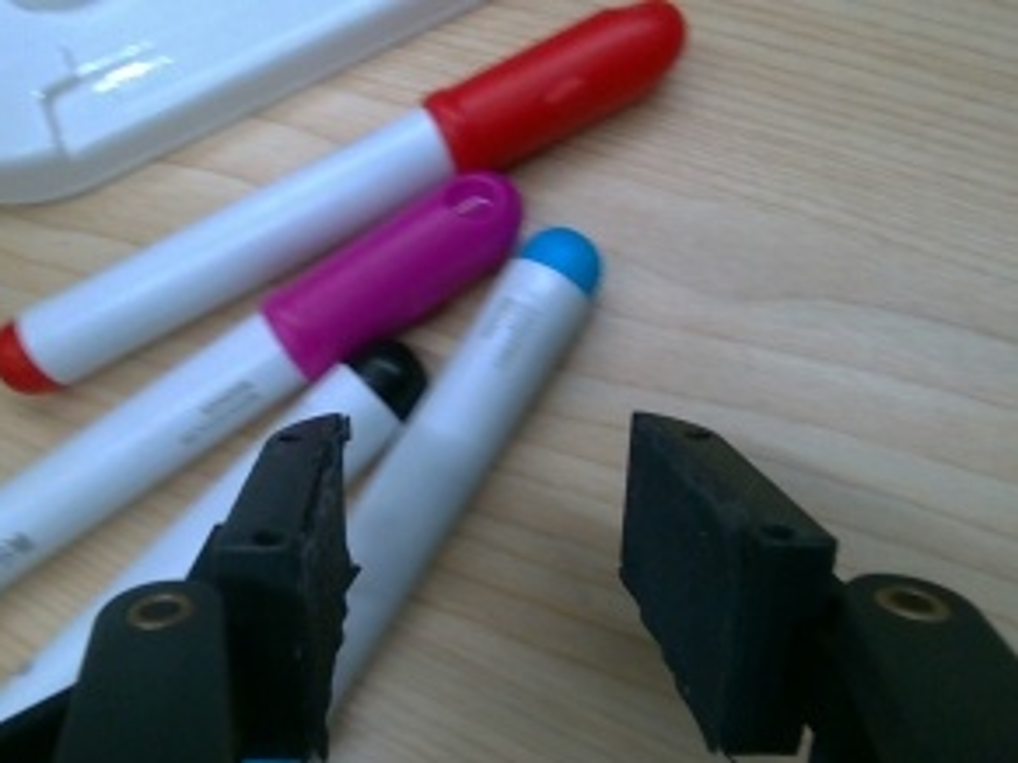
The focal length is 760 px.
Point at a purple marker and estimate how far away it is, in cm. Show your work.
Location: (383, 281)
Edges: (160, 379), (204, 447)
Apparent size = √((204 − 160)² + (447 − 379)²) = 81 px
Physical size ≈ 1.4 cm
Depth = focal length × physical size / apparent size = 760 × 1.4 / 81 = 13.1 cm
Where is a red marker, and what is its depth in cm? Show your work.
Location: (488, 120)
Edges: (322, 160), (356, 229)
Apparent size = √((356 − 322)² + (229 − 160)²) = 77 px
Physical size ≈ 1.3 cm
Depth = focal length × physical size / apparent size = 760 × 1.3 / 77 = 12.8 cm
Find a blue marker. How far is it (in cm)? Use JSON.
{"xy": [522, 330], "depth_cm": 12.1}
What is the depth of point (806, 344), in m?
0.127
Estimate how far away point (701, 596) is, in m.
0.076
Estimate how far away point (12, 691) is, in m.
0.098
